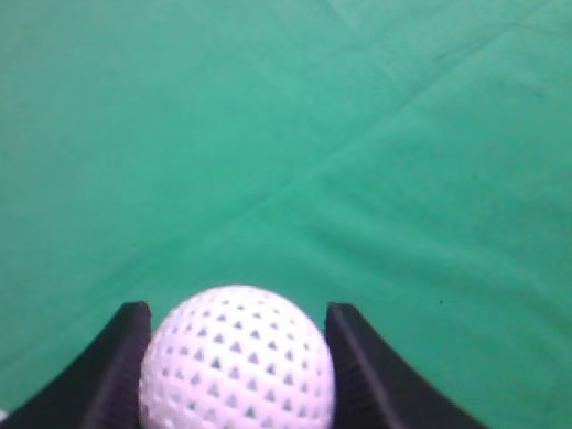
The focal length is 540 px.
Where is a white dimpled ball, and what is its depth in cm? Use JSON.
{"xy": [237, 389], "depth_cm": 9.0}
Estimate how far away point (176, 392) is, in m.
0.092
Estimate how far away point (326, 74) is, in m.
0.309
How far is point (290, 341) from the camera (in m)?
0.096
